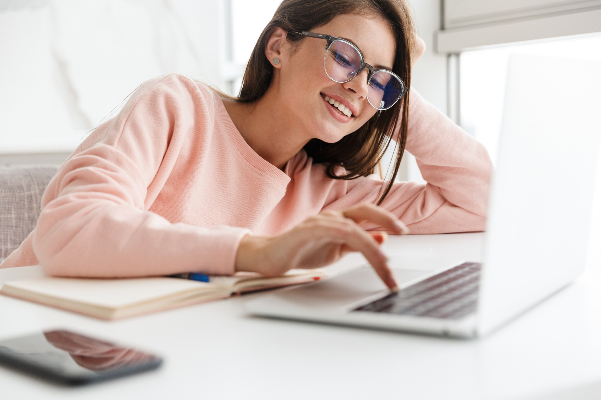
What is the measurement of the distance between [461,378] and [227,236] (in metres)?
0.35

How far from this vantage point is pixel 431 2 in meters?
2.12

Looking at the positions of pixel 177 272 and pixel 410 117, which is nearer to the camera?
pixel 177 272

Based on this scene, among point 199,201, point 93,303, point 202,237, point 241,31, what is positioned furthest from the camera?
point 241,31

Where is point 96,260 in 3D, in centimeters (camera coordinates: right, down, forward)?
(-25, 7, 67)

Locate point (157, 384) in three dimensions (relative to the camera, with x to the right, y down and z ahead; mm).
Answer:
(-96, 125, 376)

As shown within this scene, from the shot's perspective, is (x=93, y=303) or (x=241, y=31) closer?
(x=93, y=303)

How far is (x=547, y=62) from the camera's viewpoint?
0.48 metres

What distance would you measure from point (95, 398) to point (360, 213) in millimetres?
337

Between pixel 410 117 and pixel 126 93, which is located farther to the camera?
pixel 126 93

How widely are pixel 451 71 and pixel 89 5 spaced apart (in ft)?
5.29

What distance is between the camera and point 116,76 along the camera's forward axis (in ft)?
8.52

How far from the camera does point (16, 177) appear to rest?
5.32 feet

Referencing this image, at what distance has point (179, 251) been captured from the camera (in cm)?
66

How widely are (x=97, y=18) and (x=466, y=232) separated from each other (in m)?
2.00

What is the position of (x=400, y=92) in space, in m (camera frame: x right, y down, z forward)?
(0.22, -0.23, 1.20)

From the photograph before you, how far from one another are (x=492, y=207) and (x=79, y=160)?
0.63 metres

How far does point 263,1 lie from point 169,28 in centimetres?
56

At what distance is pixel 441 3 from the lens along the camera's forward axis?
2148 millimetres

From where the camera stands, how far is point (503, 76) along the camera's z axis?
2.04 m

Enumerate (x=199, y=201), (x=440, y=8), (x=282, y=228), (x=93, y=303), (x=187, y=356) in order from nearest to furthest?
(x=187, y=356) < (x=93, y=303) < (x=199, y=201) < (x=282, y=228) < (x=440, y=8)

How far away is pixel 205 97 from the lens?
115cm

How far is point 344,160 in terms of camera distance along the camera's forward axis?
142cm
